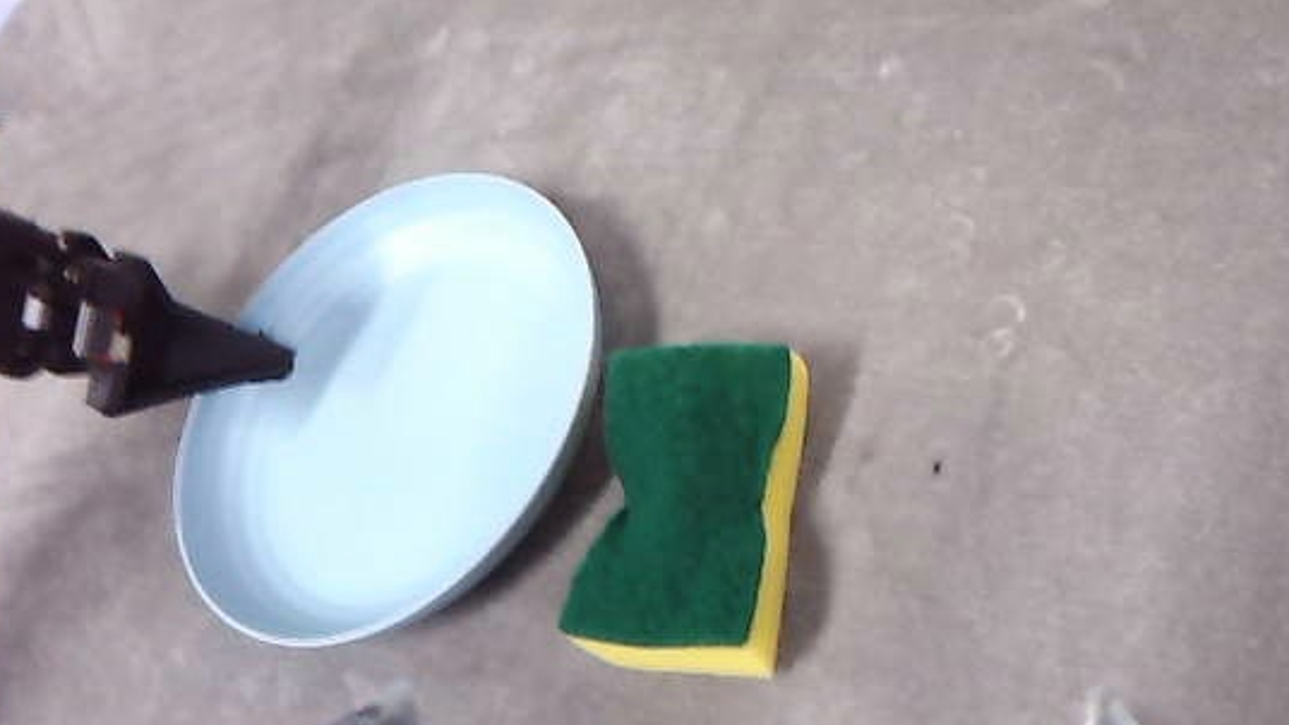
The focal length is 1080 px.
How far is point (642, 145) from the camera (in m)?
0.445
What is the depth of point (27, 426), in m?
0.556
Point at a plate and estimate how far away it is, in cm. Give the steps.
Location: (346, 490)
Opposite edges: (264, 640), (520, 186)
Span in the image = sqrt((520 - 264)^2 + (640 - 186)^2) = 521 px
Real span: about 19.7 cm
Distance = focal length * real span / span in the image = 1080 * 19.7 / 521 = 40.8 cm
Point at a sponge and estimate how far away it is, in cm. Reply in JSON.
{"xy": [682, 574], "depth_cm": 27.0}
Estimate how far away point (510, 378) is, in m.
0.419
